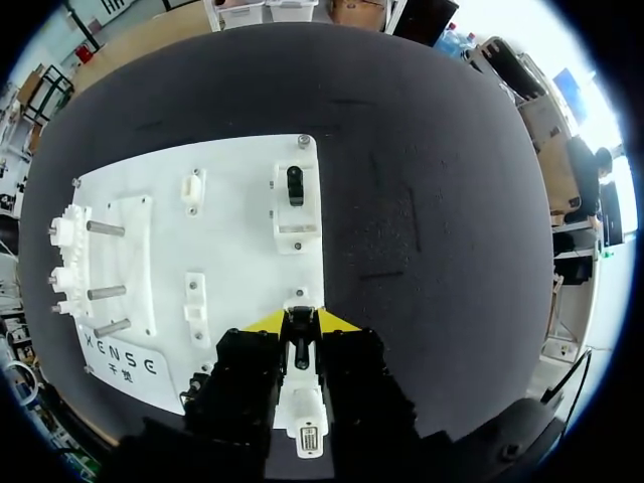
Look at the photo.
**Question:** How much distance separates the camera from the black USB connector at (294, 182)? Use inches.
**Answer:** approximately 4in

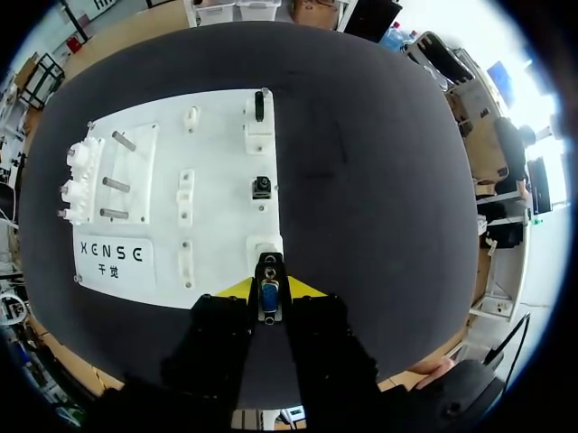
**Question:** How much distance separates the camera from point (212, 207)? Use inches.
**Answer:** approximately 7in

